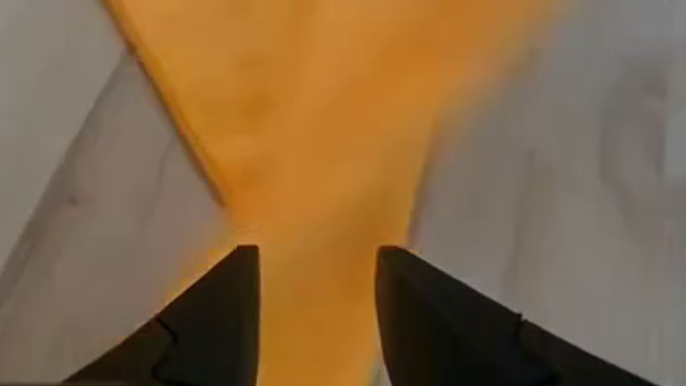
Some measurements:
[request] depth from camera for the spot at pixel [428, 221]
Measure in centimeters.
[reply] 26 centimeters
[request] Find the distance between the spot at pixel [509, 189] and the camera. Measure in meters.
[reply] 0.28 meters
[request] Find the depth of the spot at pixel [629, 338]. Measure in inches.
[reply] 12 inches
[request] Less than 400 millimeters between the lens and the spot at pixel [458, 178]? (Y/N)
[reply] Y
